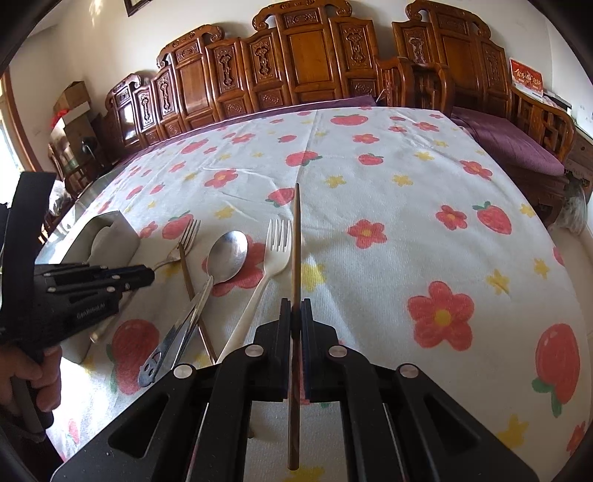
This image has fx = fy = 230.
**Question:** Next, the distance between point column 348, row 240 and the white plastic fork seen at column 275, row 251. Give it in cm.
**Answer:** 6.4 cm

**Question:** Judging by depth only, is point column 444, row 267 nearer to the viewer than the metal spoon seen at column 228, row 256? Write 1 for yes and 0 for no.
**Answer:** 1

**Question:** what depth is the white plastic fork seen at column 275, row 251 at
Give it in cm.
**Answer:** 19.8 cm

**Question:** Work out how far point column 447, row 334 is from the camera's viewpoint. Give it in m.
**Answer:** 0.123 m

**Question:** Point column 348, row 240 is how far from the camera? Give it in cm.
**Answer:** 19.5 cm

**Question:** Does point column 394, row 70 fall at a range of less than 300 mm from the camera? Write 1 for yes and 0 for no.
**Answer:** 0

